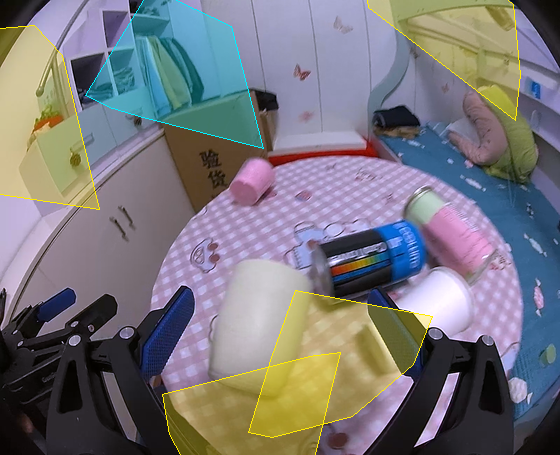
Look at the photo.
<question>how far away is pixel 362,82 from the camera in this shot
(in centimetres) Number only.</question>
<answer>126.3</answer>
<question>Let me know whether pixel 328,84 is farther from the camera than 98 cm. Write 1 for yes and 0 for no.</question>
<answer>1</answer>
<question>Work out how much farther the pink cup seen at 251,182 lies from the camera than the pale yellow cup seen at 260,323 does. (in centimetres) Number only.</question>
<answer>21.0</answer>
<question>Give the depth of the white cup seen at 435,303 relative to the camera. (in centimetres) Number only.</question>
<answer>13.2</answer>
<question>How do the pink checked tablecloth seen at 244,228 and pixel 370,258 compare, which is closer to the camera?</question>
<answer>pixel 370,258</answer>
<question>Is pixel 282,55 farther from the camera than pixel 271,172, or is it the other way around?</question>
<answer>pixel 282,55</answer>
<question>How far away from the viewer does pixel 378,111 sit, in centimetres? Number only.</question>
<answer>126.8</answer>
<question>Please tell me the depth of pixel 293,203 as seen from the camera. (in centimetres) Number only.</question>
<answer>36.7</answer>
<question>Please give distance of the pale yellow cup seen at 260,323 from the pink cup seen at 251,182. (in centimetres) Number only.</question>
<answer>25.6</answer>
